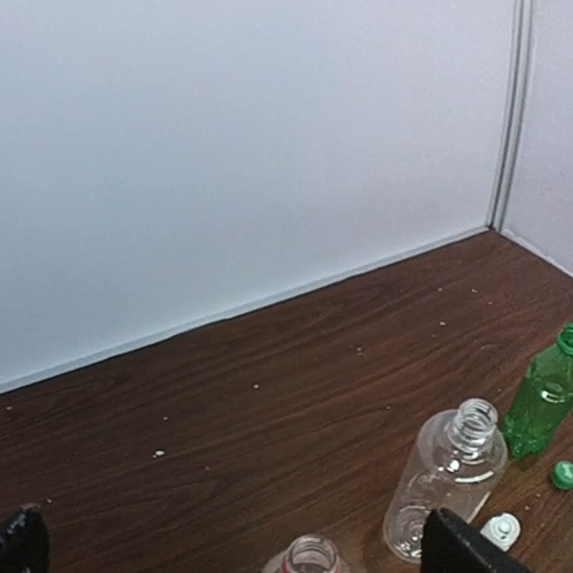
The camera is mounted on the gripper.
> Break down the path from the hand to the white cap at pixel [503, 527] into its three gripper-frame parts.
right 24.0cm, down 22.3cm, forward 14.7cm
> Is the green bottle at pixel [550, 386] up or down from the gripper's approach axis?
down
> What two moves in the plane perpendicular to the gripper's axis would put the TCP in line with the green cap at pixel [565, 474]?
right 34.3cm, down 21.7cm
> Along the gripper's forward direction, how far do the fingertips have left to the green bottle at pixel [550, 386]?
22.0cm
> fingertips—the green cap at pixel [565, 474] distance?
44.9cm
